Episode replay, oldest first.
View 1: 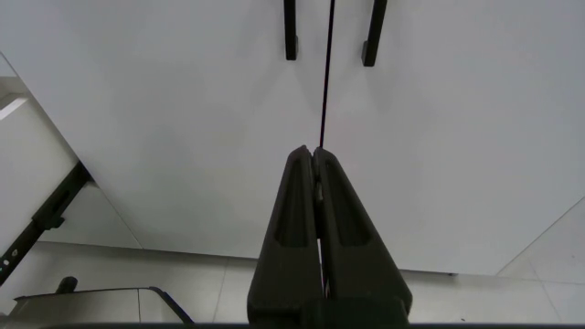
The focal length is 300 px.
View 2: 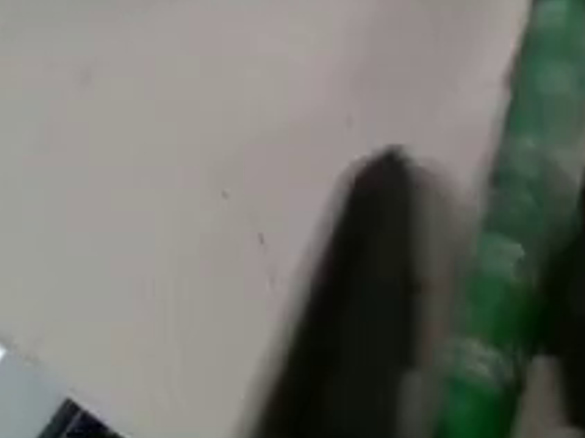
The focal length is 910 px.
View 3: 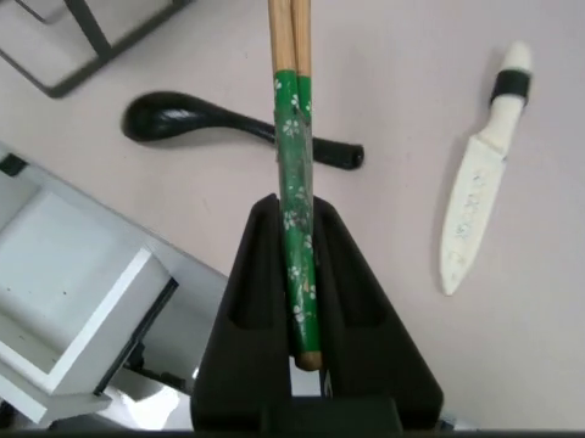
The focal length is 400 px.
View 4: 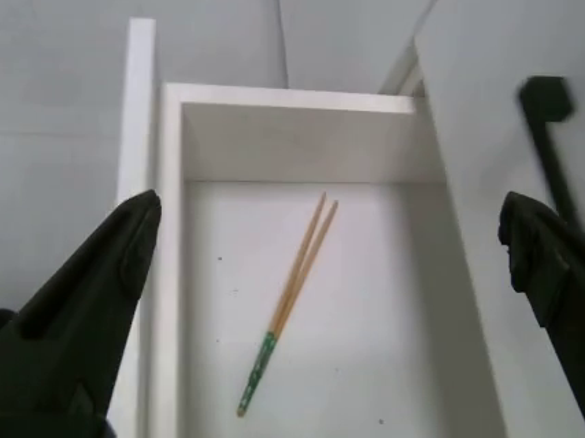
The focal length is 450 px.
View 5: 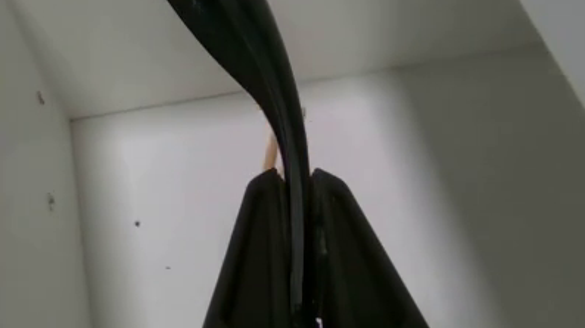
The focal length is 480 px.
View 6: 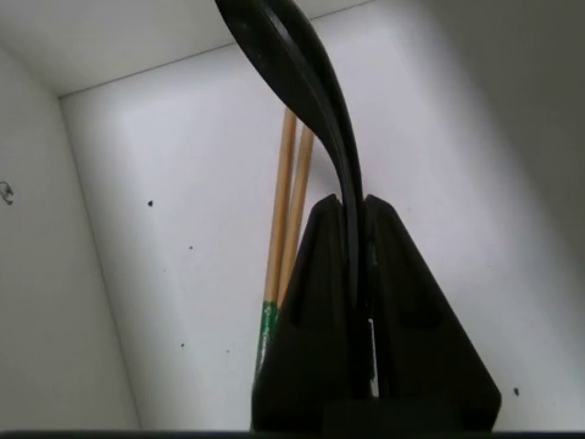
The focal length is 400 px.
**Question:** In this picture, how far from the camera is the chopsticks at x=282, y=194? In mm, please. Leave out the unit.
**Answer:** 220

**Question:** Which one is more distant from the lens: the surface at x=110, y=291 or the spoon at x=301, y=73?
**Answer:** surface at x=110, y=291

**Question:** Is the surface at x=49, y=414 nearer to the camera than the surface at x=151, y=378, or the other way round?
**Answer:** surface at x=49, y=414

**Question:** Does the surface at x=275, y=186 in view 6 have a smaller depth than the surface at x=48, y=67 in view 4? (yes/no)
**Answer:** yes

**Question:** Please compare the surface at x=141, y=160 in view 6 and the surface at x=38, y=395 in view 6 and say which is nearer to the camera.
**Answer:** surface at x=38, y=395 in view 6

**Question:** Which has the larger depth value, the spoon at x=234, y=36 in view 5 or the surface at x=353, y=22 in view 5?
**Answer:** surface at x=353, y=22 in view 5

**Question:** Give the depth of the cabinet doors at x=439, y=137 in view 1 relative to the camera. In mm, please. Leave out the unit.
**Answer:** 384

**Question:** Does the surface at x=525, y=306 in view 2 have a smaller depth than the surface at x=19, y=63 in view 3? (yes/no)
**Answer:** yes

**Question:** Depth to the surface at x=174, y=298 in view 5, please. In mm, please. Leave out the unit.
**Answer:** 276

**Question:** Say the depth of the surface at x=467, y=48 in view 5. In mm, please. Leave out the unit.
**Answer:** 368

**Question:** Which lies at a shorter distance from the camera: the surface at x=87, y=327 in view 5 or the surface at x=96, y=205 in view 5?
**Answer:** surface at x=87, y=327 in view 5

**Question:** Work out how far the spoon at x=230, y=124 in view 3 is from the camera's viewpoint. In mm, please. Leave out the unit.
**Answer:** 254

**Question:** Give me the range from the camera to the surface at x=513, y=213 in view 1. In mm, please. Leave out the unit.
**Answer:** 475

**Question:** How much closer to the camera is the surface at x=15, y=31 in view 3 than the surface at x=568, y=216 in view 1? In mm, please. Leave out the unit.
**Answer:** 183

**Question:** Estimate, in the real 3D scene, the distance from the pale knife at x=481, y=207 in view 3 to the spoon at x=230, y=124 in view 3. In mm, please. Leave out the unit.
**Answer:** 167

